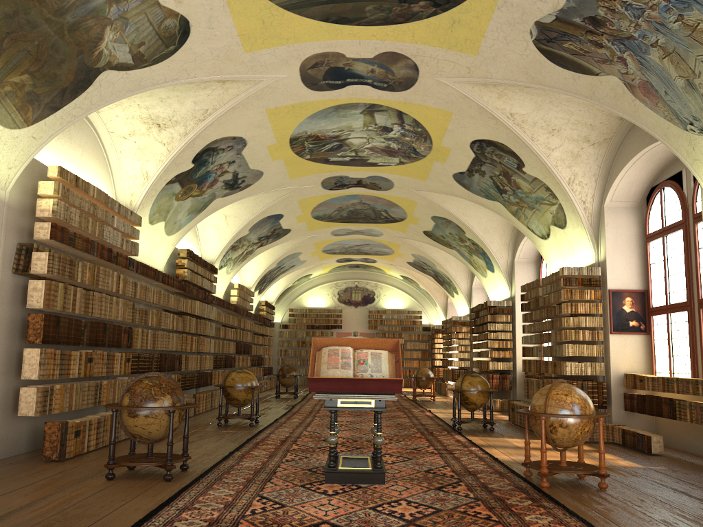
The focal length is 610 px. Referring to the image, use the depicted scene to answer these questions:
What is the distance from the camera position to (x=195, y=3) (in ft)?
30.7

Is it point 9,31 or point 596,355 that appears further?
point 596,355

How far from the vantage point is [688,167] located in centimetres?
974

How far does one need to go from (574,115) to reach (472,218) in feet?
28.0

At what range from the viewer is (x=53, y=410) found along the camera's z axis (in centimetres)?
1005

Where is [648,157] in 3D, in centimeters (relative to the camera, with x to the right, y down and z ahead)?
(606, -241, 1242)

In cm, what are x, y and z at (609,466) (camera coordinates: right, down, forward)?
(423, 313, 995)

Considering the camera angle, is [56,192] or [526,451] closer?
[526,451]

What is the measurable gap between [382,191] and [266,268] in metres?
10.2

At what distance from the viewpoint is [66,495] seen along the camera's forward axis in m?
7.25

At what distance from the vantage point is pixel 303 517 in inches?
250

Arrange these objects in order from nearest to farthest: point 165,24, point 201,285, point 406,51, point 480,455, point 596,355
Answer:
point 165,24
point 480,455
point 406,51
point 596,355
point 201,285

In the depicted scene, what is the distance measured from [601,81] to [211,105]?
7615mm

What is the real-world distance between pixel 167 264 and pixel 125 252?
15.6 ft

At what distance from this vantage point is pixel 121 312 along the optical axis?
12.8 meters

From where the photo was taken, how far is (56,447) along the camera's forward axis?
9.49m

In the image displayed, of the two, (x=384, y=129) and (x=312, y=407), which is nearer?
(x=384, y=129)

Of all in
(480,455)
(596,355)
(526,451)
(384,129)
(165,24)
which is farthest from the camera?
(384,129)

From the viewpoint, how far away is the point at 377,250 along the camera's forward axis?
32255mm

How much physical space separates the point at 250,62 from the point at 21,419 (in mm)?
7520

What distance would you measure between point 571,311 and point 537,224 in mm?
3739

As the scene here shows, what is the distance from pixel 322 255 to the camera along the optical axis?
33100mm

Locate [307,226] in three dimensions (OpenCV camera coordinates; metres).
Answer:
(-1.84, -2.06, 25.70)
